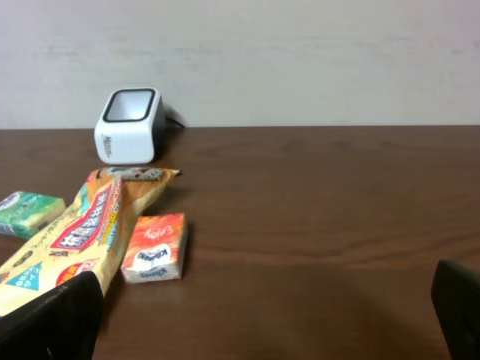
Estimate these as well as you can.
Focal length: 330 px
Q1. In this wrist-cam shot, is the yellow snack bag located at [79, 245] on the left or the right side of the fingers? Tell me briefly.
A1. From what I can see, left.

Q2. Give the lateral move that would center the gripper on the small orange box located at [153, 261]. Answer in a sentence.
A2. It comes to 3.8 in left.

Q3. Forward distance along the gripper's axis, fingertips to the white barcode scanner? Tell me briefly.
A3. 15.4 in or so.

Q4. How should I move, left or right, to get my gripper in line with the white barcode scanner? Answer in a sentence.
A4. I'm going with left.

Q5. Tell me how far into the scene the yellow snack bag sits, measured from the camera. Tell me briefly.
A5. Roughly 11.8 in.

